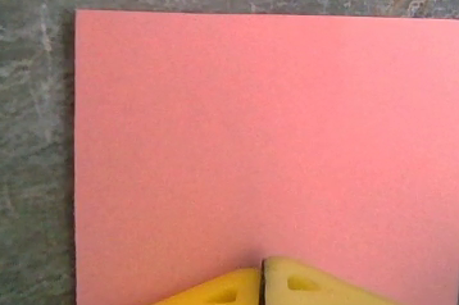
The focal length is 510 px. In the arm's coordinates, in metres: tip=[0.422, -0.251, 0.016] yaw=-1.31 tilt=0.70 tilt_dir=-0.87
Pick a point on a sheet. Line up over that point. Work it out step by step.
Sheet: pixel (280, 137)
Spot straight below the gripper: (264, 283)
Error right in the picture ≈ 0.003 m
Error up in the picture ≈ 0.028 m
Picture right, in the arm's axes = (cos(yaw), sin(yaw)) = (cos(-1.31), sin(-1.31)) = (0.258, -0.966)
Picture up, in the arm's axes = (-sin(yaw), cos(yaw)) = (0.966, 0.258)
Move = error right × picture right + error up × picture up = 0.003 × (0.258, -0.966) + 0.028 × (0.966, 0.258) = (0.028, 0.004) m
New position = tip + move = (0.422, -0.251) + (0.028, 0.004) = (0.450, -0.247) m
Length of the move = √(0.028² + 0.004²) = 0.028 m
Lined up to begin with (within 0.02 m)? 0.028 ≥ 0.02, so no
